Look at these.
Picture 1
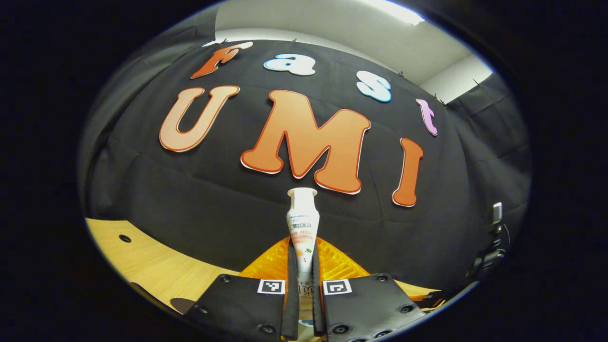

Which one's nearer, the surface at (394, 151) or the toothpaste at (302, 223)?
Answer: the toothpaste at (302, 223)
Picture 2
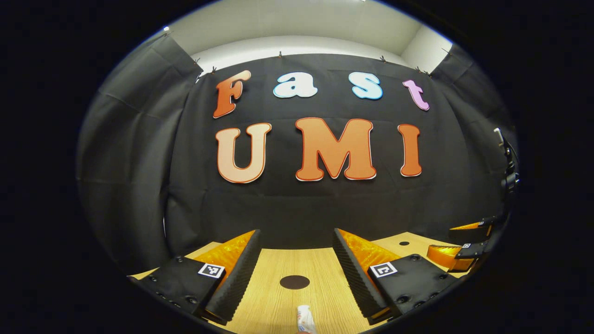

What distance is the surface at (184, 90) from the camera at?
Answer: 68.8 centimeters
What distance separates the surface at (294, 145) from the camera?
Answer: 64.6 centimeters
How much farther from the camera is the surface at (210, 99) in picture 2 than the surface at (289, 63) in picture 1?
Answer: 19.1 centimeters
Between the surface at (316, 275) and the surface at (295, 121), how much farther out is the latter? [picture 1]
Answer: 38.4 centimeters
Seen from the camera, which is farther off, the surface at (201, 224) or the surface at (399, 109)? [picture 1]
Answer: the surface at (399, 109)
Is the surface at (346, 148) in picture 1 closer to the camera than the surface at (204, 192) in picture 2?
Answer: yes
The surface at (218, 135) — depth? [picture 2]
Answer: 67.3 centimeters
